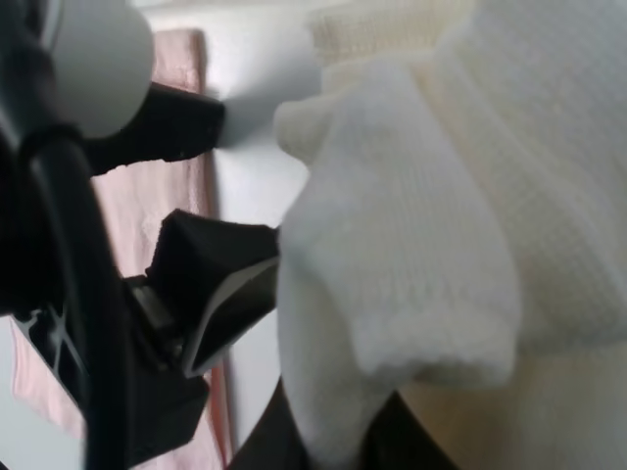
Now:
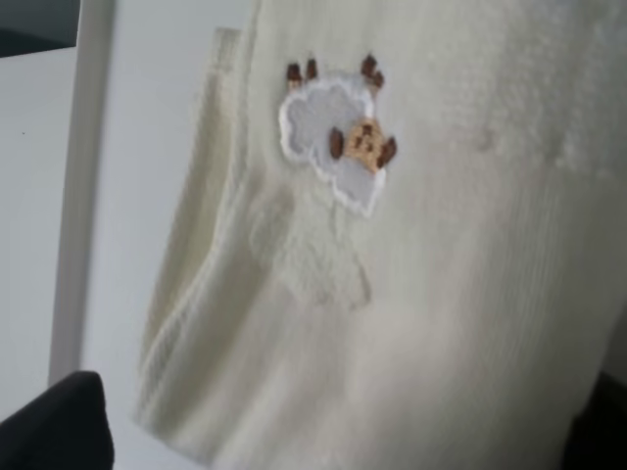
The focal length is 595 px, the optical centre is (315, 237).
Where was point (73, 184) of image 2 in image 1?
out of view
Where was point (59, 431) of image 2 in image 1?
on the gripper
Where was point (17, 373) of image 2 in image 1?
out of view
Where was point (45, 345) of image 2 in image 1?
out of view
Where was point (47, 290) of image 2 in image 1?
out of view
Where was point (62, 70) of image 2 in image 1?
out of view
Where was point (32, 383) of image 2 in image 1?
out of view
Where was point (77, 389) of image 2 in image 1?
on the gripper
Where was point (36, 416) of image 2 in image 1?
on the gripper
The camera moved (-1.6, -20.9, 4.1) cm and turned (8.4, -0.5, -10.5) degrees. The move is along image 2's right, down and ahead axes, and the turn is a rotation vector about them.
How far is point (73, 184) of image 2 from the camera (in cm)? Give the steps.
Match in image 1: out of view, so can't triangulate
Depth by eye ~ 30.6 cm
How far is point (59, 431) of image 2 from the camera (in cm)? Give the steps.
Match in image 1: it moves with the camera, so can't triangulate
Depth by eye ~ 9.7 cm
